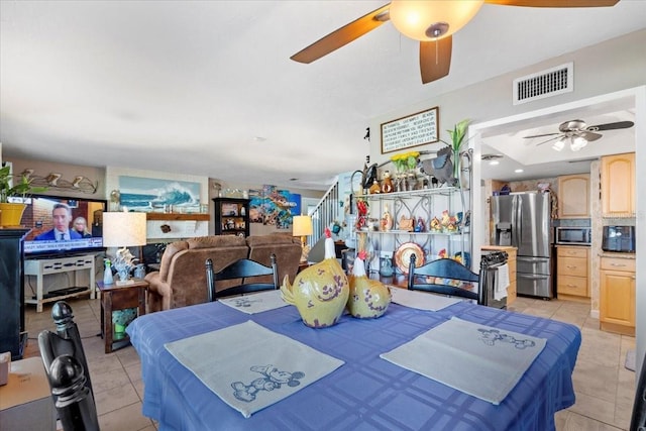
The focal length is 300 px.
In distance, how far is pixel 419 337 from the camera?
937 mm

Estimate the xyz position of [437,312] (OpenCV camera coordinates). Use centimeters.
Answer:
(46, 39, 121)

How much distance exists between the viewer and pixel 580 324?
3.54 meters

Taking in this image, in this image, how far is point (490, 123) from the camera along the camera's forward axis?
7.39 ft

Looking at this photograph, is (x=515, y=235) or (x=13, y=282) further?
(x=515, y=235)

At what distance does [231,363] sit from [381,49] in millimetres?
1952

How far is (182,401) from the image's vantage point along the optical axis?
2.20 feet

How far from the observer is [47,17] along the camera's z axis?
5.21ft

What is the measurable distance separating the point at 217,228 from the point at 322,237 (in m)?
2.47

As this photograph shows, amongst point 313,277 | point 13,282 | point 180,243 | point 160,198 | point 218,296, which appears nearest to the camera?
point 313,277

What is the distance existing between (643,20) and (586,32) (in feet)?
0.79

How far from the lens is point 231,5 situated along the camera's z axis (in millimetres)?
1517

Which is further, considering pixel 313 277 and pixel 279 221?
pixel 279 221

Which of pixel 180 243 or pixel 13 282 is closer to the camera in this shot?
pixel 13 282

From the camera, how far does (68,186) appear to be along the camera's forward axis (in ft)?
17.1

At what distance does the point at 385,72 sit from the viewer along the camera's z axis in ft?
7.21

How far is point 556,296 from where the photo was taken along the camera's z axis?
4.72m

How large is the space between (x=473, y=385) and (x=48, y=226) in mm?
6037

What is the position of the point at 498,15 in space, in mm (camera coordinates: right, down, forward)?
(936, -1068, 1597)

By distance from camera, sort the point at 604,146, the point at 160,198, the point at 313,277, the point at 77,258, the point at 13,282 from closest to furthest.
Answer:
1. the point at 313,277
2. the point at 13,282
3. the point at 604,146
4. the point at 77,258
5. the point at 160,198

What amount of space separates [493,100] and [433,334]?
204 cm

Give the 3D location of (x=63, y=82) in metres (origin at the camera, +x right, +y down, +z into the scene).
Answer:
(-1.98, -1.01, 2.27)

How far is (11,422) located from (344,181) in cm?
581
